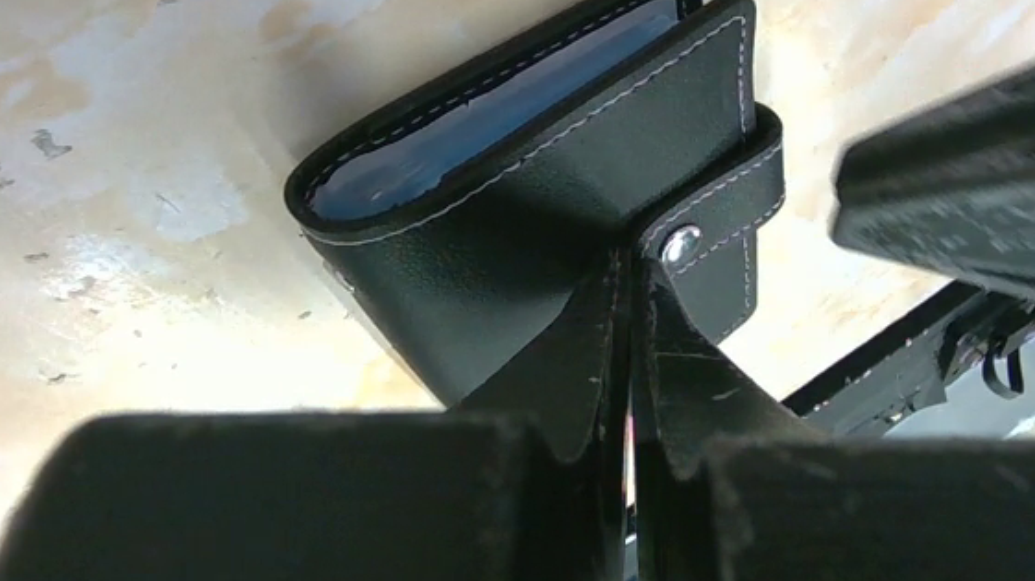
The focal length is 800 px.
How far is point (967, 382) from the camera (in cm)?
47.3
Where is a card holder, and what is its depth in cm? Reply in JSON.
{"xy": [594, 139], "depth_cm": 12.7}
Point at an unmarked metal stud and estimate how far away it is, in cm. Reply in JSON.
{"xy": [681, 240], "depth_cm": 15.3}
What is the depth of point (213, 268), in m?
0.121
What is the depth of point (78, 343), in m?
0.117
